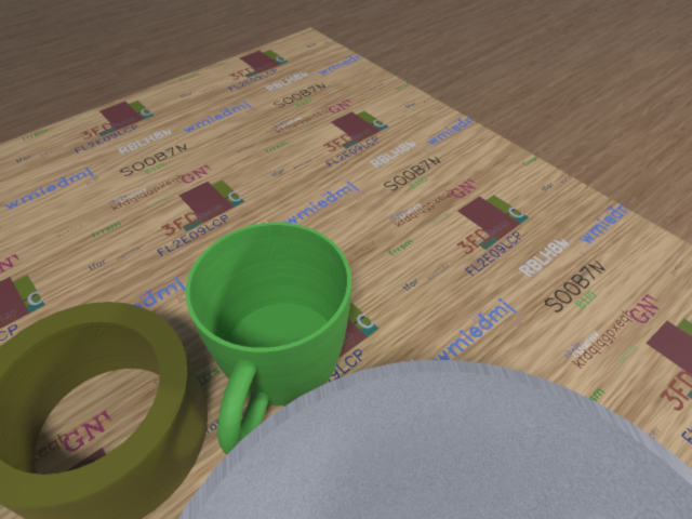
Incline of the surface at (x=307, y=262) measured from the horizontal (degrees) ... 85
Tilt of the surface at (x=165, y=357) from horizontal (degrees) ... 0
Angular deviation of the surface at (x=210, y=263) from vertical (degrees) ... 2
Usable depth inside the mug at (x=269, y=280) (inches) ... 2.5
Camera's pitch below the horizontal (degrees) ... 49
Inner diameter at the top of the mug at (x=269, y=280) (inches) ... 3.0
